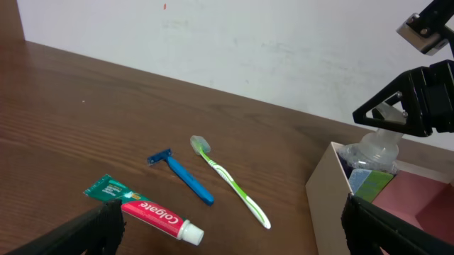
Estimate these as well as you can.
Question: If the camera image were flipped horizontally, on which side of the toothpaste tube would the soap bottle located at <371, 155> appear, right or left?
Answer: left

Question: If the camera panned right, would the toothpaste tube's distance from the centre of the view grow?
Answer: yes

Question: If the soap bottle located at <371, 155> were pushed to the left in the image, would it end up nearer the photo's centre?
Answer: yes

